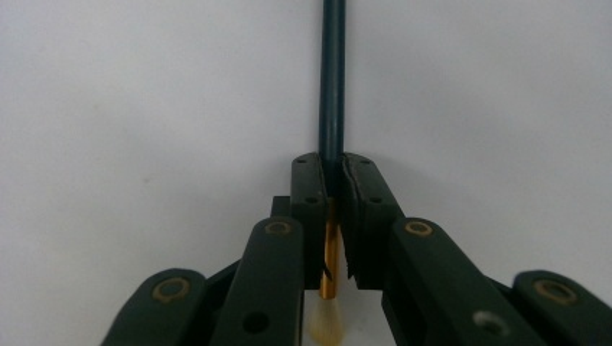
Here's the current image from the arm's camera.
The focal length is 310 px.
Q1. farther from camera: the surface at <403, 186> than the surface at <276, 332>?
A1. Yes.

Q2. Give me the range from the camera to the surface at <62, 163>. I need it in inches. Number only.
A2. 4.1

Q3. From where this photo was taken, how far away is the surface at <352, 54> in inches? Number only.
A3. 4.0

Q4. Compute the depth of the surface at <153, 186> in camera coordinates. I need it in inches. Number only.
A4. 4.2

Q5. What's the range from the camera to the surface at <295, 43> in inches? Number only.
A5. 4.0

Q6. What depth does the camera see the surface at <503, 172> at in inches? Number only.
A6. 4.2

Q7. Estimate the real-world distance between the surface at <62, 163> and the surface at <403, 186>. I need it in inches. Number only.
A7. 4.6

